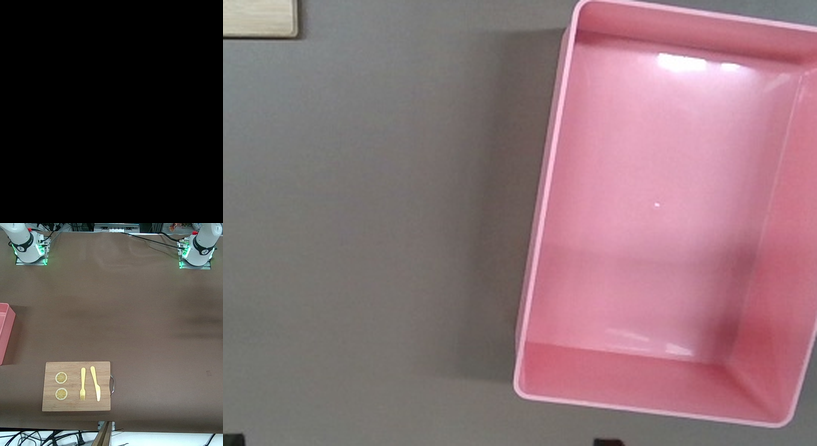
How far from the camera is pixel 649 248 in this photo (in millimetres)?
579

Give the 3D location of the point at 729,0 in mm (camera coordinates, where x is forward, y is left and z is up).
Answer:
(540, -184, 196)

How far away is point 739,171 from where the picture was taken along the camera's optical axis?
0.57 meters

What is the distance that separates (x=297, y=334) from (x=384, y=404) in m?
0.11

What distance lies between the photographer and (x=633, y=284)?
1.922 ft

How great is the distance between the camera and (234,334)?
0.56 metres

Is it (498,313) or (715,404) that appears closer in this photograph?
(715,404)

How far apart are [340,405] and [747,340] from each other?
1.355 feet

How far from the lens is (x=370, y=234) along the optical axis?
554 mm

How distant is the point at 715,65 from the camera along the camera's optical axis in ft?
1.80

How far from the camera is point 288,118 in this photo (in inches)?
20.64

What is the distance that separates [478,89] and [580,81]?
0.09 metres

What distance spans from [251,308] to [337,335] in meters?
0.09

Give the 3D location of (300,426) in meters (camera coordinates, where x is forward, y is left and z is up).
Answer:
(0.588, 0.229, -0.213)

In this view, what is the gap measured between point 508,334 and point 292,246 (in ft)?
0.75

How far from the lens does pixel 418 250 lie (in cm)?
56.1

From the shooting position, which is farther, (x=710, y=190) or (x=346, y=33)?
(x=710, y=190)

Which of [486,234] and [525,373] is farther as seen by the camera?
[486,234]

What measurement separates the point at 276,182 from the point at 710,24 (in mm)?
395

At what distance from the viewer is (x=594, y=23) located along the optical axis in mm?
490

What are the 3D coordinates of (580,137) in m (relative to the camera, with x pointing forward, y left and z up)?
(0.551, -0.054, 0.079)
